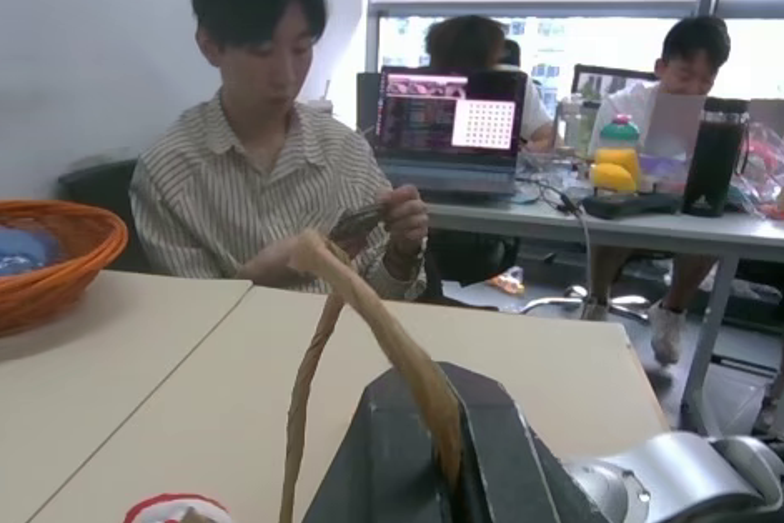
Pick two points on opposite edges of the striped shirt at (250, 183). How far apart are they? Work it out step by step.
Real span ≈ 22.4 cm
Opposite edges: (210, 102), (277, 238)
Span in pixels = sqrt((277 - 210)^2 + (238 - 102)^2) = 152 px
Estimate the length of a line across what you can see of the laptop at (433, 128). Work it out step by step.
Real span ≈ 28.8 cm
Opposite edges: (376, 124), (517, 134)
Span in pixels = sqrt((517 - 376)^2 + (134 - 124)^2) = 141 px
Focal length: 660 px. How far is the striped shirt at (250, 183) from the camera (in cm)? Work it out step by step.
Distance = focal length * real span / span in pixels = 660 * 22.4 / 152 = 97.3 cm
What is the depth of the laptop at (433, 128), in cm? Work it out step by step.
Distance = focal length * real span / span in pixels = 660 * 28.8 / 141 = 134.8 cm
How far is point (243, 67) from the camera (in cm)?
90.1
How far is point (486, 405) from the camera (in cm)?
7.5
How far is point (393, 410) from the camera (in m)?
0.07
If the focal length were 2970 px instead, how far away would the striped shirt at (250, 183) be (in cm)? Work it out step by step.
Distance = focal length * real span / span in pixels = 2970 * 22.4 / 152 = 437.7 cm
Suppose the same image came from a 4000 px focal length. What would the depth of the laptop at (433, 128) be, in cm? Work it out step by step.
Distance = focal length * real span / span in pixels = 4000 * 28.8 / 141 = 817.0 cm
